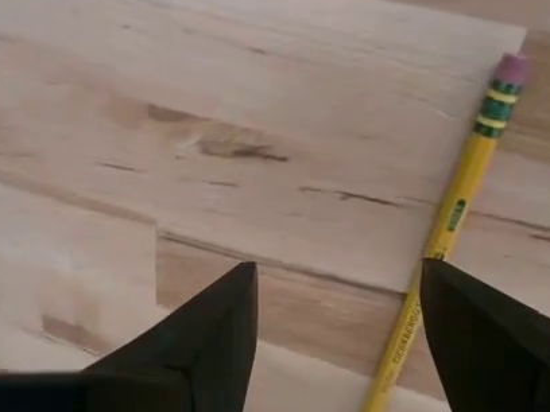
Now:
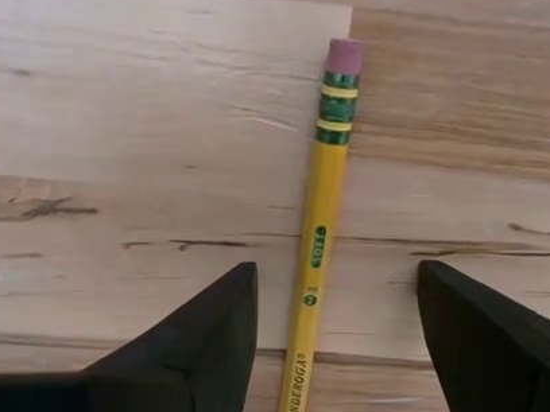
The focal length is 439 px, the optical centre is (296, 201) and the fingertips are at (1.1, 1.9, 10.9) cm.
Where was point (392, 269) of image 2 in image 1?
[511, 246]
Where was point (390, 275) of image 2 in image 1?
[507, 249]
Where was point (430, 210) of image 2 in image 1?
out of view
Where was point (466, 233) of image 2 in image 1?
out of view
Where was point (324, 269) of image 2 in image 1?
[456, 234]
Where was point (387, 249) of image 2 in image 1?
[510, 228]
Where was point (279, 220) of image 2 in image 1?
[427, 189]
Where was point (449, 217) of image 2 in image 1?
out of view
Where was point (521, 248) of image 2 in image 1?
out of view
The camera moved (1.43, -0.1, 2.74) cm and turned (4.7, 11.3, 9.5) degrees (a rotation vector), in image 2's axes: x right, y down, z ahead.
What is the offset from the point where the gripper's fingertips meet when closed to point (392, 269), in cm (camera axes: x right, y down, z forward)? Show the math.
Same point in image 1: (511, 246)
Lens distortion: small
Corrected for the turn = (511, 246) rotated by (-4.7, -11.3, -9.5) degrees = (420, 251)
Shift in x = 420 - 392 = 28 px
Pixels from centre = 420 - 296 = 124 px
Depth = (focal length * move right - pixels from centre * move ahead) / shift = (439 * 1.43 - 124 * 2.74) / 28 = (627.77 - 339.76) / 28 = 288.01 / 28 = 10.3 cm
Right of the camera = (x - centre x) * depth / focal length = (392 - 296) * 10.3 / 439 = 2.3 cm
Down from the camera = (y - centre y) * depth / focal length = (269 - 201) * 10.3 / 439 = 1.6 cm
Offset = (right, down, depth) - fingertips = (2.3, 1.6, 10.3) - (1.1, 1.9, 10.9) = (1.2, -0.3, -0.6) cm
Between the fingers? yes
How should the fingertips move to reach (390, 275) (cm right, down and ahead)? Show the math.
Same point in image 1: (507, 249)
Lens distortion: small, but the point shifts too little to triangulate reliably
Depth ~ 9.6 cm
Right of the camera = (x - centre x) * depth / focal length = (390 - 296) * 9.6 / 439 = 2.1 cm
Down from the camera = (y - centre y) * depth / focal length = (275 - 201) * 9.6 / 439 = 1.6 cm
Offset = (right, down, depth) - fingertips = (2.1, 1.6, 9.6) - (1.1, 1.9, 10.9) = (1.0, -0.3, -1.3) cm
Between the fingers? yes
